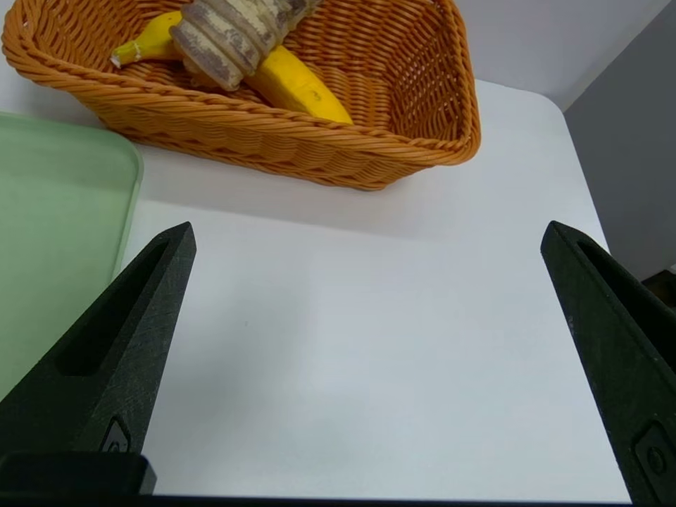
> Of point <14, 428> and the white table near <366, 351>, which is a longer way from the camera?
That would be the white table near <366, 351>.
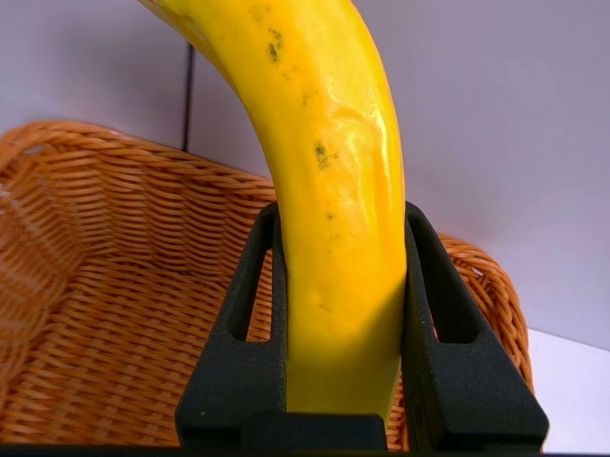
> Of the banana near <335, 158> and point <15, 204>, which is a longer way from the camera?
That would be point <15, 204>.
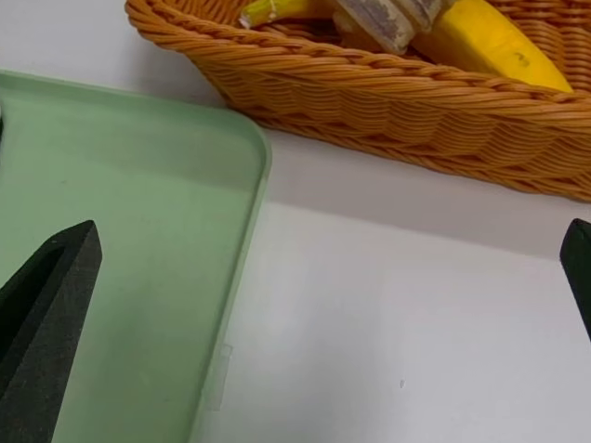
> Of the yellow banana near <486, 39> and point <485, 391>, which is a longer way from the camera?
That would be the yellow banana near <486, 39>.
